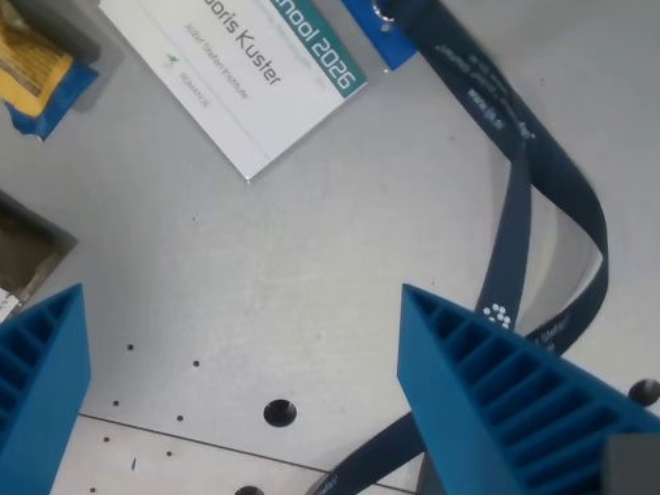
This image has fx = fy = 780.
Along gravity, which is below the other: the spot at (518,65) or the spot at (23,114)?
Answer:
spot at (518,65)
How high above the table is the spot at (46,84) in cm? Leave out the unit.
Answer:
2.8
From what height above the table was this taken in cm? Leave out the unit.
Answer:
36.4
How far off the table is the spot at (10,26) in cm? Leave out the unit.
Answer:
2.5
